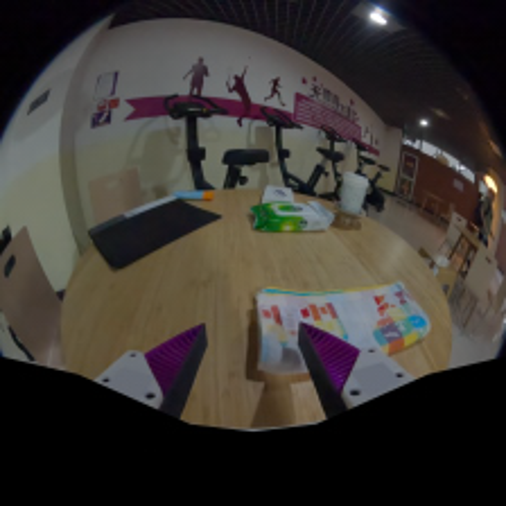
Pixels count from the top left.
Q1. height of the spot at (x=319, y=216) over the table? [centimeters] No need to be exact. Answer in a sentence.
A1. Its height is 4 centimeters.

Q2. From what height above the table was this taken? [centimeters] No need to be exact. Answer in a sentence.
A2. The camera is at 21 centimeters.

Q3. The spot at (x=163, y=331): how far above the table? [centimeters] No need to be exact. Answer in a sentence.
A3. It's 0 centimeters up.

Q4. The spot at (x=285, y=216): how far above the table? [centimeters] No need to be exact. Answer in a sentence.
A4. Its height is 4 centimeters.

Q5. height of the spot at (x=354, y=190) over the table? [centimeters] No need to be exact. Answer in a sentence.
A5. It's 11 centimeters up.

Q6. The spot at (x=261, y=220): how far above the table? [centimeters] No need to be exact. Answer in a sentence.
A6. It's 2 centimeters up.

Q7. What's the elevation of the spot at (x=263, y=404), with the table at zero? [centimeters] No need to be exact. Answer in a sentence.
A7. It's 0 centimeters up.

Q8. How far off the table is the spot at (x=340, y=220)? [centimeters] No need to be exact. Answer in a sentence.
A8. Its height is 2 centimeters.

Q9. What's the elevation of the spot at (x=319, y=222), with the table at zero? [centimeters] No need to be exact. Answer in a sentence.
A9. Its height is 3 centimeters.

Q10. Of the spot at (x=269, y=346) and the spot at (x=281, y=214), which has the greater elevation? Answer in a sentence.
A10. It's the spot at (x=281, y=214).

